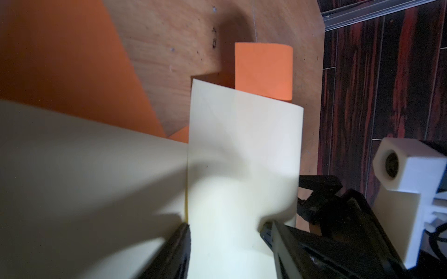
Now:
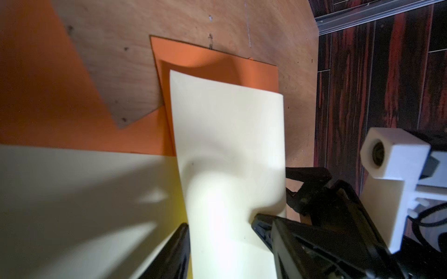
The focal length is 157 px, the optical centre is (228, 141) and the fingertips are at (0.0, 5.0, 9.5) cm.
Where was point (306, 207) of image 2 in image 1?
[316, 216]
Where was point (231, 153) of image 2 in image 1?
[244, 160]
